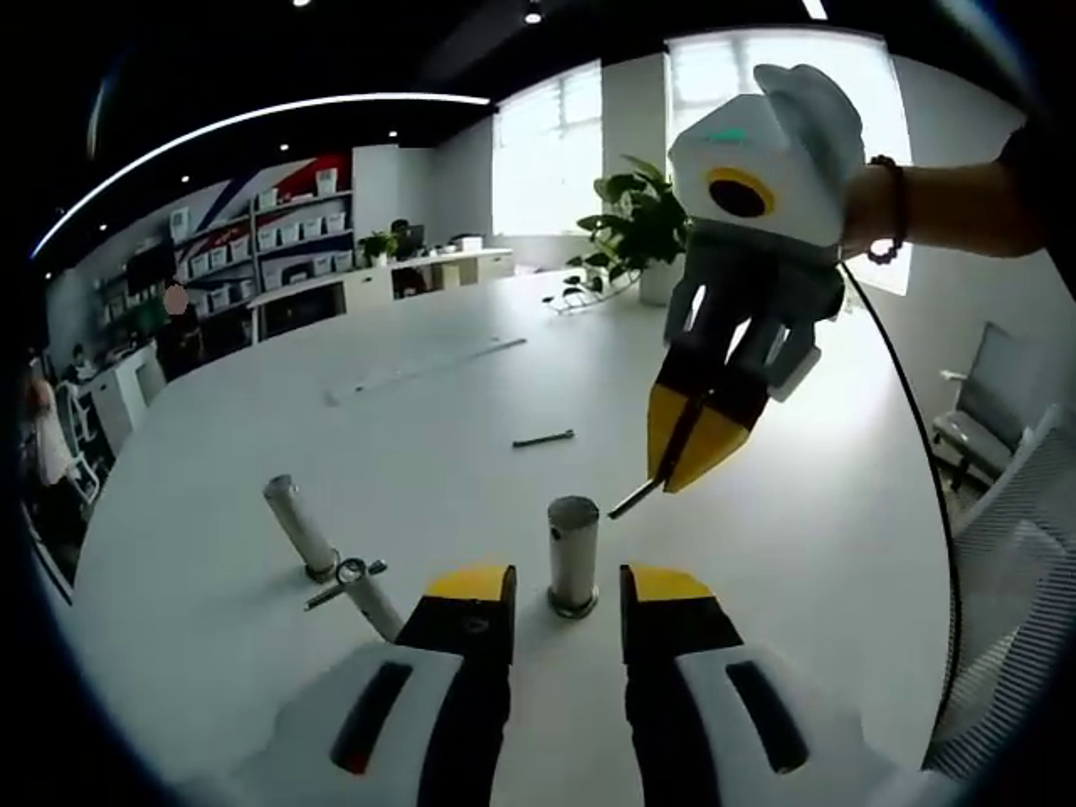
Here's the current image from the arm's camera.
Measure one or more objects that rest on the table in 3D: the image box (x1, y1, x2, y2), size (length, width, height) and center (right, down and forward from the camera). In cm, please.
- metal cylinder: [548, 496, 600, 619], [2.2, 1.7, 6.5], [1.4, 7.2, 14.3] cm

